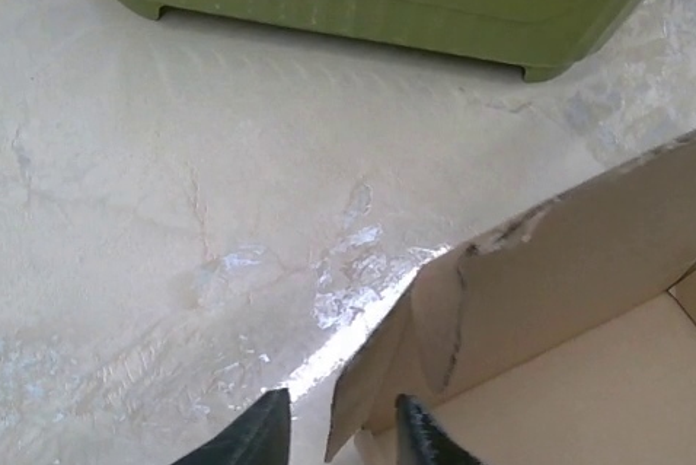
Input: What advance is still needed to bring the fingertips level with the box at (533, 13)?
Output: That'd be 9.6 in.
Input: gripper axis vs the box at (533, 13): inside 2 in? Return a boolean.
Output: False
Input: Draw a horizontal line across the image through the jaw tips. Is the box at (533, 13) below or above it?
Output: The box at (533, 13) appears above the jaw tips in the image.
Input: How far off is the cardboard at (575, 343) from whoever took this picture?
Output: The cardboard at (575, 343) sits about 11.8 in away.
